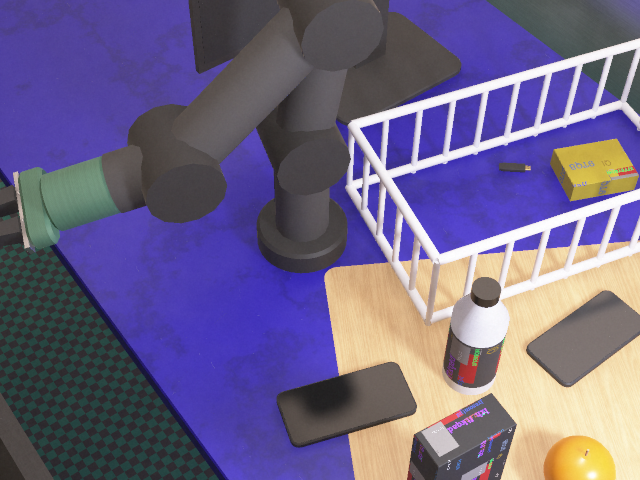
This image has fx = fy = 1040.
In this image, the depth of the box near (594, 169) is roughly 1.3 m.
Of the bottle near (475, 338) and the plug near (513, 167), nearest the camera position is the bottle.
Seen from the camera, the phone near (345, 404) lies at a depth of 1.1 m.
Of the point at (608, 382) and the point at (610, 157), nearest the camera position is the point at (608, 382).
